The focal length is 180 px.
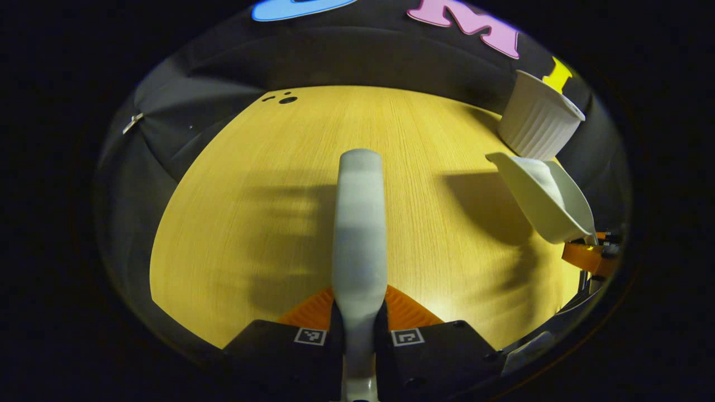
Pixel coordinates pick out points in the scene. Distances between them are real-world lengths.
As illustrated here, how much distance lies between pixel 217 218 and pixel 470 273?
12.47 inches

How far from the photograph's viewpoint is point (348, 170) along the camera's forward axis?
134 millimetres

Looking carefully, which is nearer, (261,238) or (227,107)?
(261,238)

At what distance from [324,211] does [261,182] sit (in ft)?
0.340

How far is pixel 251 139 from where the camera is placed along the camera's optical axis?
0.265 m

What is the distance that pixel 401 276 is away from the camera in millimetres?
155

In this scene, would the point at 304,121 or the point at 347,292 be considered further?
the point at 304,121

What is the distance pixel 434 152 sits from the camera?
248 millimetres

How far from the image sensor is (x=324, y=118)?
293 mm

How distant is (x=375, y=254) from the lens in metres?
0.105

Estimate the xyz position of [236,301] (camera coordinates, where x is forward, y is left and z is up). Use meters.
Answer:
(0.132, 0.130, -0.118)

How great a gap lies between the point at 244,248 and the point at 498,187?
0.368m

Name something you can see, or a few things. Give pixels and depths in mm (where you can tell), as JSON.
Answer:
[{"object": "small broom", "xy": [359, 223], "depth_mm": 114}, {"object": "bin", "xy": [539, 128]}, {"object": "dustpan", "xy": [544, 195]}, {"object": "yellow wood-grain table", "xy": [268, 184], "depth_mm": 211}]

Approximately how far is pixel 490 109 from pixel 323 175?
0.598 m

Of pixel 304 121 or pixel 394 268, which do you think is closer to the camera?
pixel 394 268

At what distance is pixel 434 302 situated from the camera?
139 millimetres

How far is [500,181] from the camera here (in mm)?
226

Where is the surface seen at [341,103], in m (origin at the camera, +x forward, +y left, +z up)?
(0.327, 0.034, 0.246)
